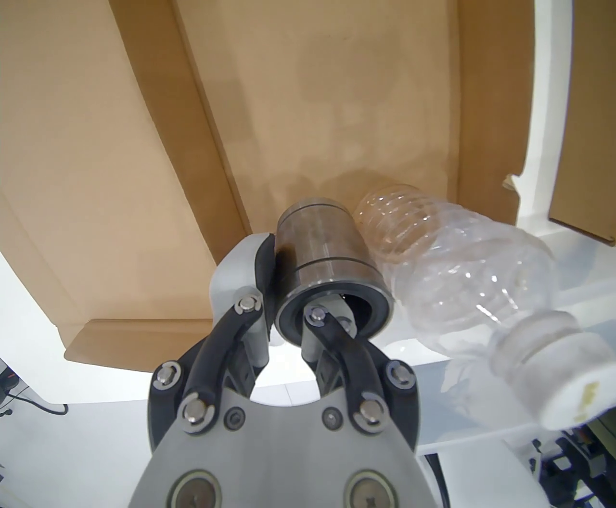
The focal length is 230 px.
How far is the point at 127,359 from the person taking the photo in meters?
0.190

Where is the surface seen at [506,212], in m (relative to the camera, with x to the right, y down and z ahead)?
(0.152, -0.031, 0.154)

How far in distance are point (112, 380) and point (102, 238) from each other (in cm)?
30.4

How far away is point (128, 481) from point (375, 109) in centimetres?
344.4

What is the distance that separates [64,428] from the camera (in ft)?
5.693

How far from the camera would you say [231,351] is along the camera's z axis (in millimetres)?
80

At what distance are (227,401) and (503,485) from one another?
628mm

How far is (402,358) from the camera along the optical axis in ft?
1.016

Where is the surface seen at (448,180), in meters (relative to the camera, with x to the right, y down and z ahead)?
(0.142, -0.069, 0.202)

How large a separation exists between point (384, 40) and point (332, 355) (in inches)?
8.49

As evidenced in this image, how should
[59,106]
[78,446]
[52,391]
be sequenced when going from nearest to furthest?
[59,106] < [52,391] < [78,446]

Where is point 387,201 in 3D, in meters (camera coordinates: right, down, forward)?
(0.072, -0.042, 0.172)

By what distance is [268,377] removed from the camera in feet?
1.093

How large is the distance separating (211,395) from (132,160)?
0.155 metres

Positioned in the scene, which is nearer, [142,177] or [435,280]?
[435,280]

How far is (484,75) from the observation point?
0.141m

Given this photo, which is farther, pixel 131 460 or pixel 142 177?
pixel 131 460

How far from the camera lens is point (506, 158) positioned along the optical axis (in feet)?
0.472

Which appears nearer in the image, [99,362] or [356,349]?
[356,349]

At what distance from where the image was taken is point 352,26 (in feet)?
0.510

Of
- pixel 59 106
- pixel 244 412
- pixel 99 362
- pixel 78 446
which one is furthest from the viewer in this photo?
pixel 78 446

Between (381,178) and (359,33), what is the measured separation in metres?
0.108

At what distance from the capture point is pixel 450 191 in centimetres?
20.6
